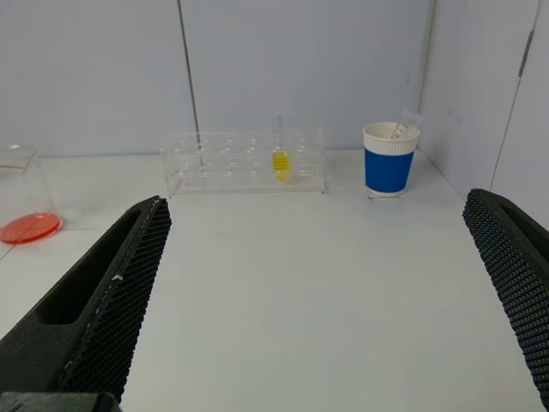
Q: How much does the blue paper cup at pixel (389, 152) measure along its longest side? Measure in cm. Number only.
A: 11
